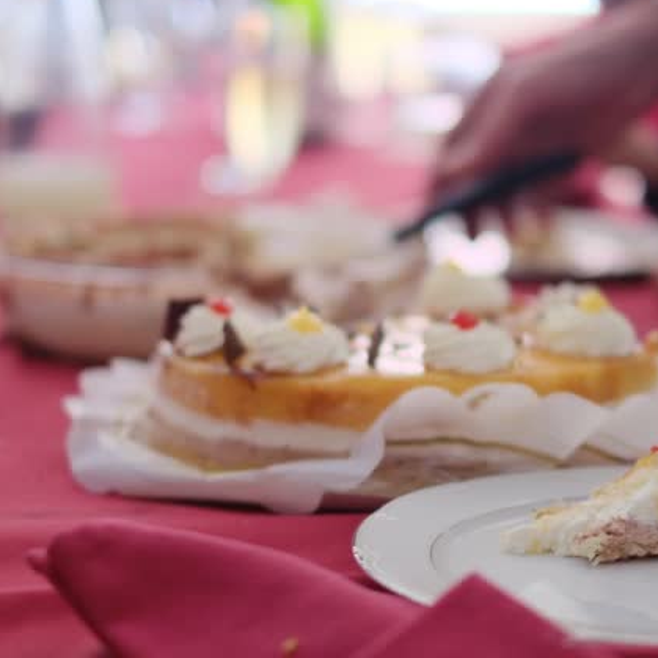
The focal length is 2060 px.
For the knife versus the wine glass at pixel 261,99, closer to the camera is the knife.
